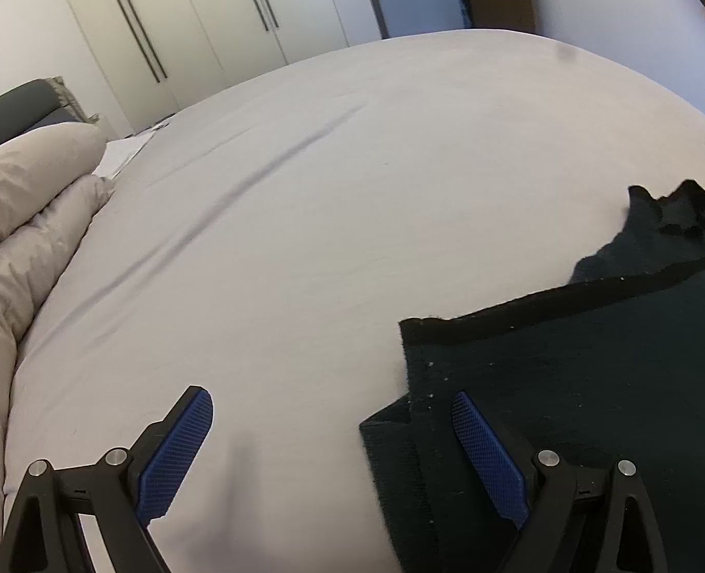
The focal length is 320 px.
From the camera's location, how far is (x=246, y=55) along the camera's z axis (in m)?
1.480

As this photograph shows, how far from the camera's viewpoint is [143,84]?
1.443 metres

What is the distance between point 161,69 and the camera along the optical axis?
4.621 ft

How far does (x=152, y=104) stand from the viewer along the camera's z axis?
1563 mm

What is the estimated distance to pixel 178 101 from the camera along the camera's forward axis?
5.253 ft
